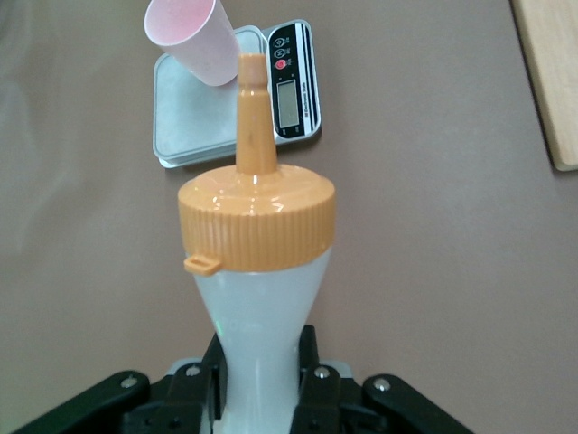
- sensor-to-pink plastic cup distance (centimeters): 30.9
